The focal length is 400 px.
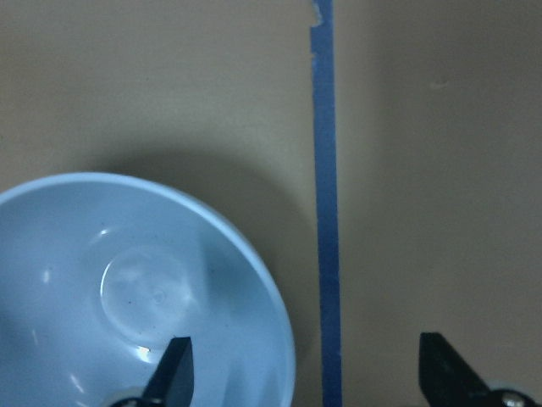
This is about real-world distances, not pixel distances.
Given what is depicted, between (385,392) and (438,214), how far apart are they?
10.6cm

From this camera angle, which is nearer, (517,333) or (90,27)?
(90,27)

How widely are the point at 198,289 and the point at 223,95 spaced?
0.318ft

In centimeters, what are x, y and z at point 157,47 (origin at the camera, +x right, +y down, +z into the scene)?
(-5.7, -7.4, 18.7)

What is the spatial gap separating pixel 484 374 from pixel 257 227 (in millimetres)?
154

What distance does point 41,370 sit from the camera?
0.627ft

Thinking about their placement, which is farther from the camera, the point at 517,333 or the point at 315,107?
the point at 517,333

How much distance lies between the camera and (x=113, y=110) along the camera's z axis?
19.4 centimetres

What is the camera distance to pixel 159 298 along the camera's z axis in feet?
0.67

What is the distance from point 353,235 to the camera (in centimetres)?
20.4

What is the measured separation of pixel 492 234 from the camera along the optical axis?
0.20 meters

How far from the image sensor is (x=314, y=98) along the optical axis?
0.19 m

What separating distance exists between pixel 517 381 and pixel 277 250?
0.16 meters

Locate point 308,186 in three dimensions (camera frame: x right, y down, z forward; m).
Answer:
(0.015, -0.008, 0.199)

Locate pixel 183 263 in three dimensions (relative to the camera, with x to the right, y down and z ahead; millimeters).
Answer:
(-47, 30, 197)

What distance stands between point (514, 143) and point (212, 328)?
6.93 inches

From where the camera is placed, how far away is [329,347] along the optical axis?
0.717 ft

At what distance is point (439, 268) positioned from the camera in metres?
0.21

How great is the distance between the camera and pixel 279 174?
19.9cm

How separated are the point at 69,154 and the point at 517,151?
0.22 meters
